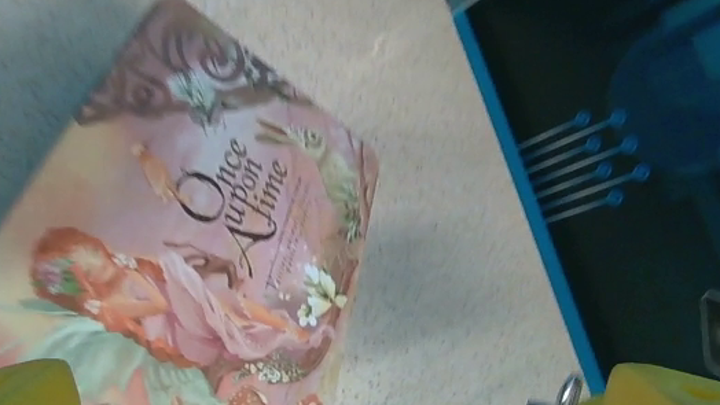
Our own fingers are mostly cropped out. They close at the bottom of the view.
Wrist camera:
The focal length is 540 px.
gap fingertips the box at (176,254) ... 175mm
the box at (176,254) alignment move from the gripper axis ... 77mm left; 67mm down
